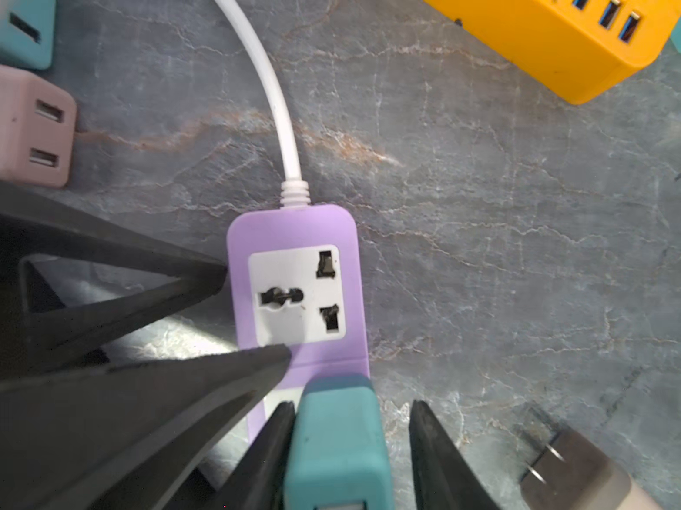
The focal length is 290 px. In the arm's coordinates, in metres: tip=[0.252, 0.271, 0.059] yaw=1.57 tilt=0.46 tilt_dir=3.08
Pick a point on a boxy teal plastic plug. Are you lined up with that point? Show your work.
Boxy teal plastic plug: pixel (339, 451)
Where the gripper would land: (348, 419)
Error right in the image ≈ -0.003 m
Error up in the image ≈ 0.006 m, after correcting for the viewing angle (in raw pixels, the point is below the landing spot)
Image right, in the arm's axes = (cos(yaw), sin(yaw)) = (cos(1.57), sin(1.57)) = (0.001, 1.000)
Image up, in the arm's axes = (-sin(yaw), cos(yaw)) = (-1.000, 0.001)
Move = error right × image right + error up × image up = -0.003 × (0.001, 1.000) + 0.006 × (-1.000, 0.001) = (-0.006, -0.003) m
Goal = tip + move = (0.252, 0.271) + (-0.006, -0.003) = (0.246, 0.268) m
Distance to move = √((-0.006)² + (-0.003)²) = 0.007 m
Lined up (within 0.02 m)? 0.007 < 0.02, so yes
